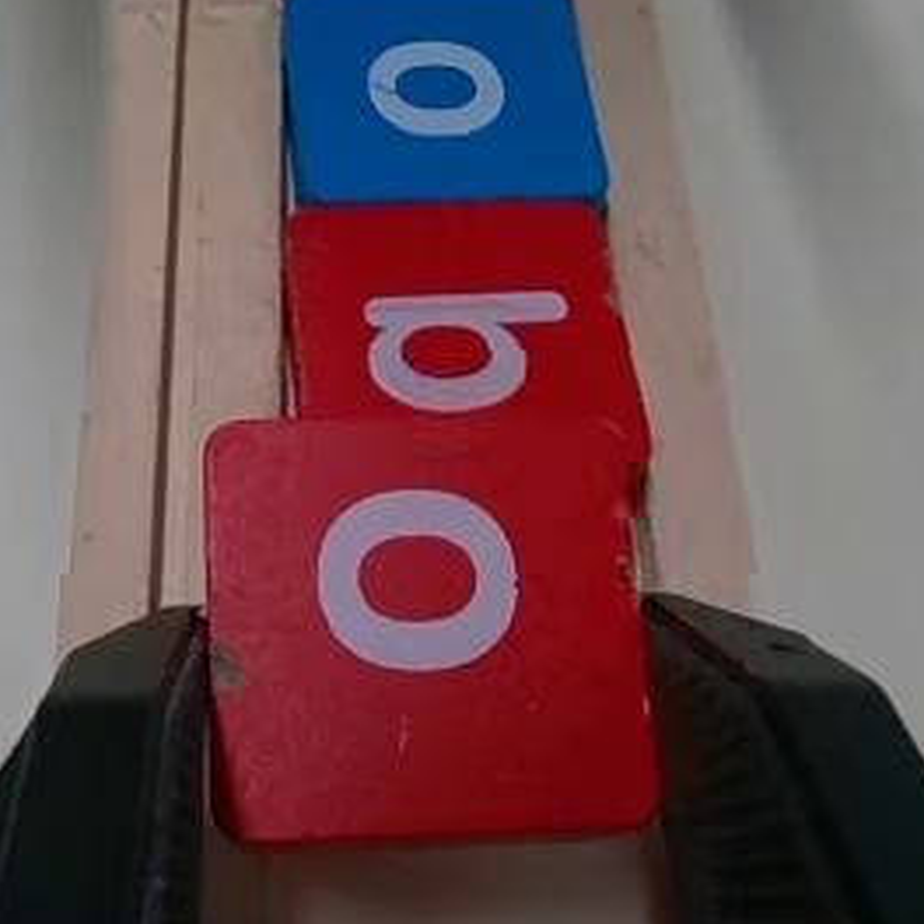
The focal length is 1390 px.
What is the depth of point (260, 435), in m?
0.10
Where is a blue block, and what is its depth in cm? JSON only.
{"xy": [435, 134], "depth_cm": 12.3}
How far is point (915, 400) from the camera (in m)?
0.14
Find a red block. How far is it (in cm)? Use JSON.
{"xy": [428, 673], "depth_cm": 9.0}
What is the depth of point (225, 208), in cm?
12.6
